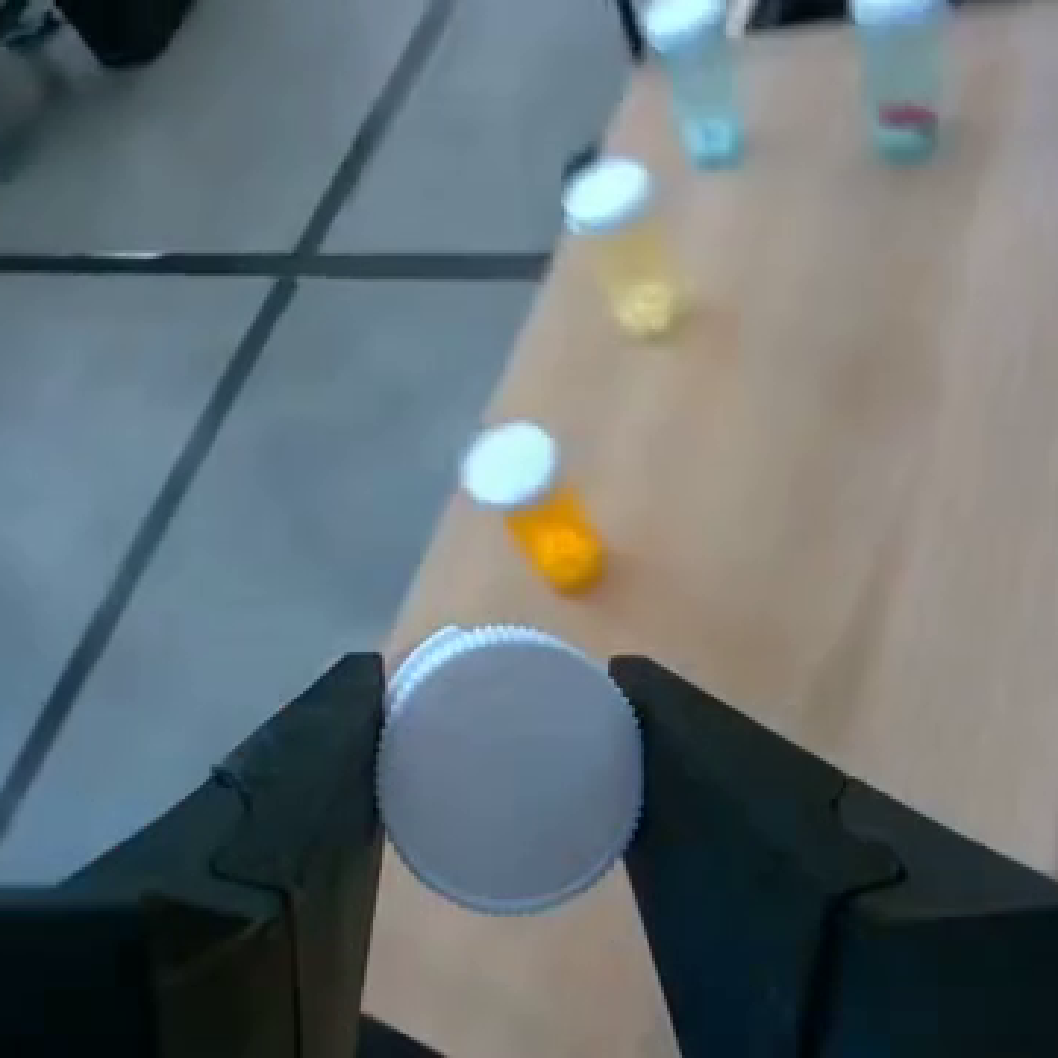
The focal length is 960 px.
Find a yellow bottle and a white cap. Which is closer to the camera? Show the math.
Yellow bottle: pixel (509, 471), depth: about 25.7 cm
White cap: pixel (612, 189), depth: about 29.5 cm
Comparison: 25.7 < 29.5
Closer to the camera: yellow bottle
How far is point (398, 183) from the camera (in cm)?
214.3
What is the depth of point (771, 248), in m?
0.328
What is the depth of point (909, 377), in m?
0.283
